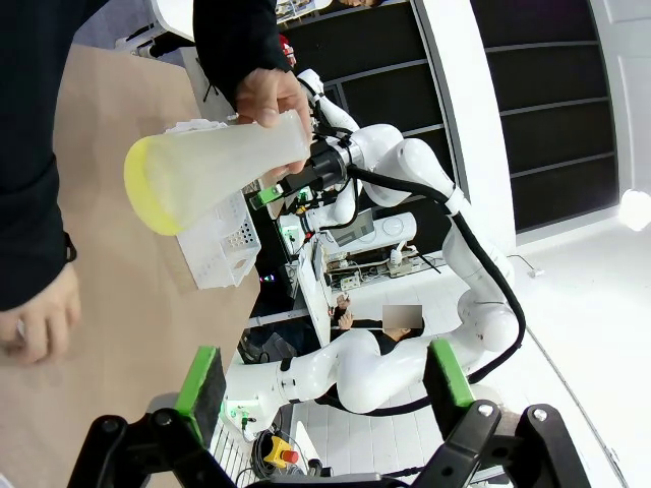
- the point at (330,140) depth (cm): 70.9
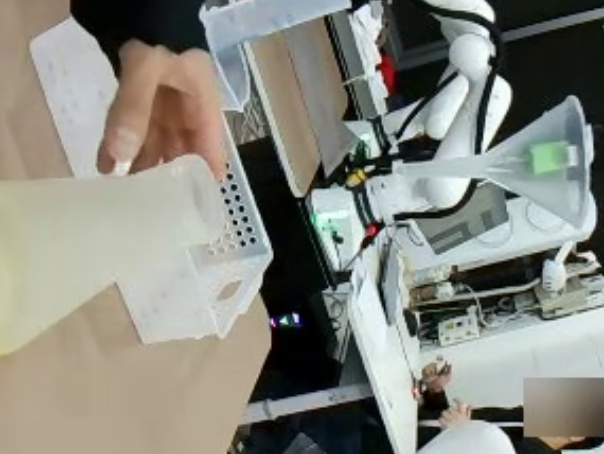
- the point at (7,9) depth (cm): 54.9
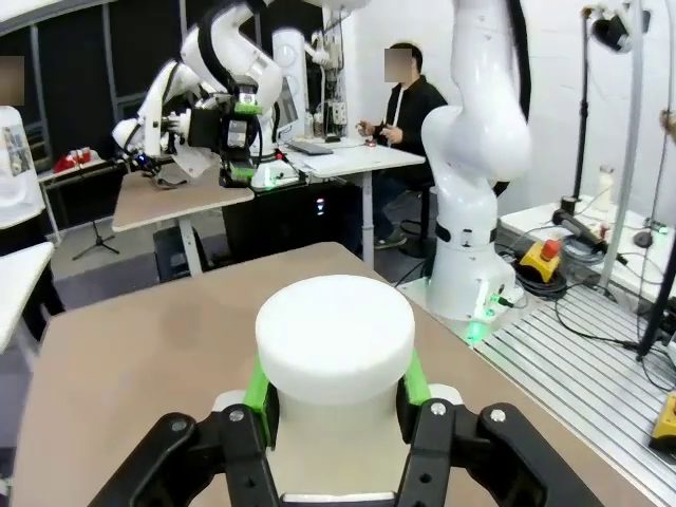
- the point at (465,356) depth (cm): 44.5
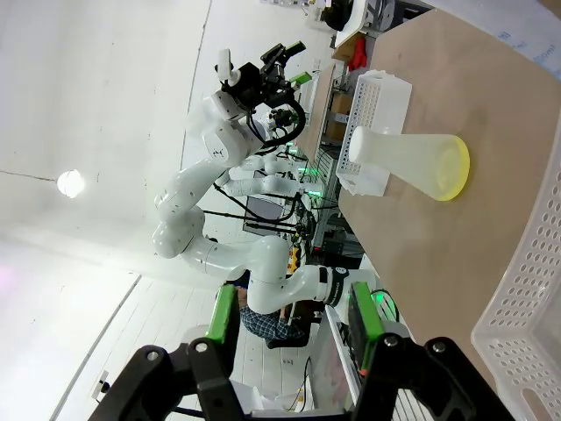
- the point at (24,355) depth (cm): 210.2
